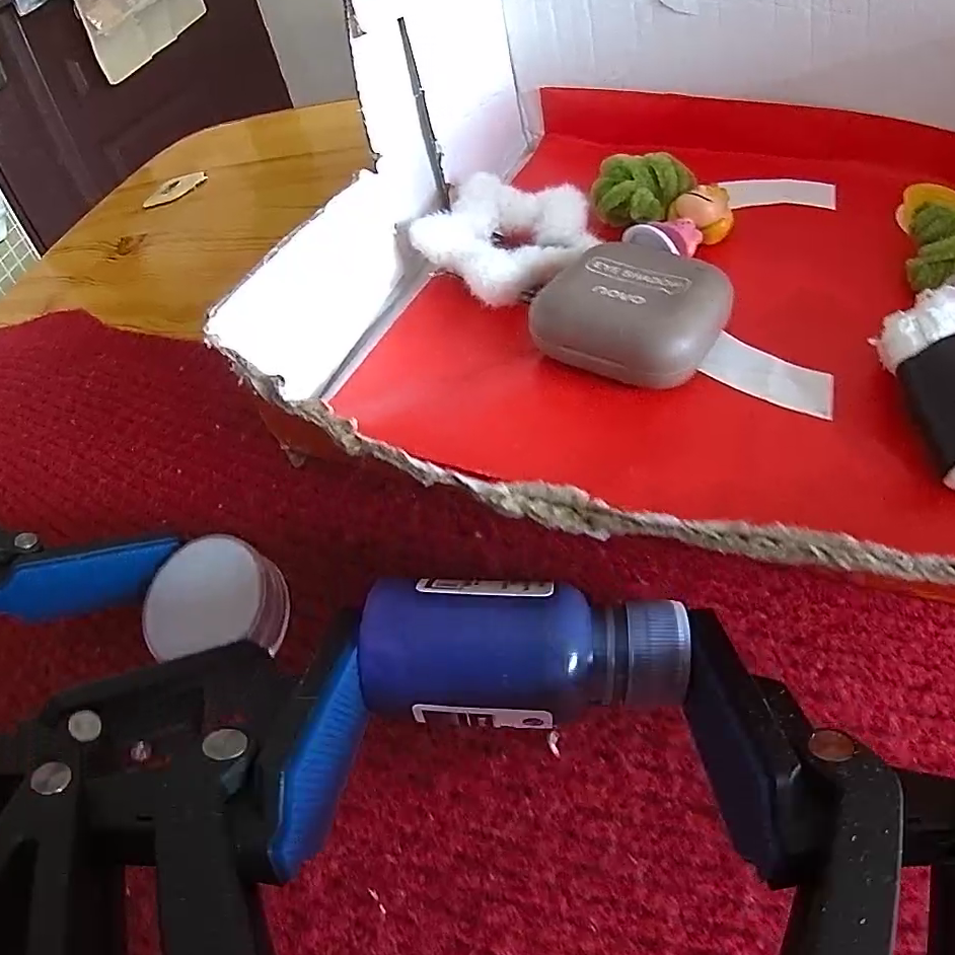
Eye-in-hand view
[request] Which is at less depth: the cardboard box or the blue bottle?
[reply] the blue bottle
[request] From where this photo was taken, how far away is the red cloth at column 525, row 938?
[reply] 9.1 cm
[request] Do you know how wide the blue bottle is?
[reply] 2.5 cm
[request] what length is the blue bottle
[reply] 5.5 cm
